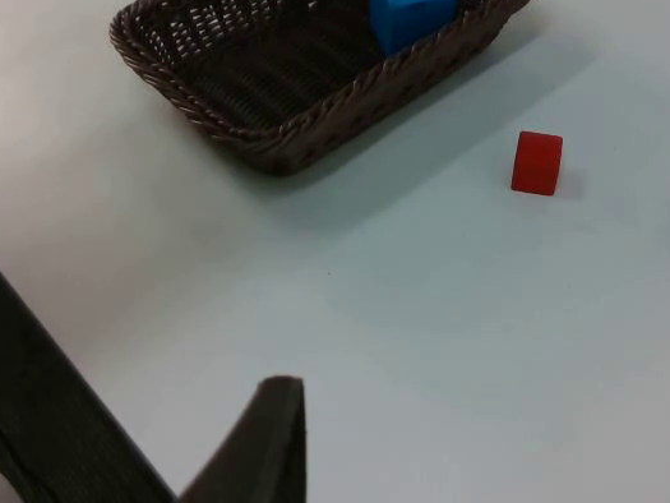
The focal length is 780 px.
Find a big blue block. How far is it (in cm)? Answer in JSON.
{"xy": [412, 1], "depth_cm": 55.9}
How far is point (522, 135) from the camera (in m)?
0.52
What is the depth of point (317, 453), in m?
0.41
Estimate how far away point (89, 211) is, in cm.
52.7
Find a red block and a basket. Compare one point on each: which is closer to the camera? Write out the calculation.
Red block: pixel (537, 157), depth ≈ 50.2 cm
Basket: pixel (259, 46), depth ≈ 62.6 cm
Compare the depths: 50.2 < 62.6
Answer: red block
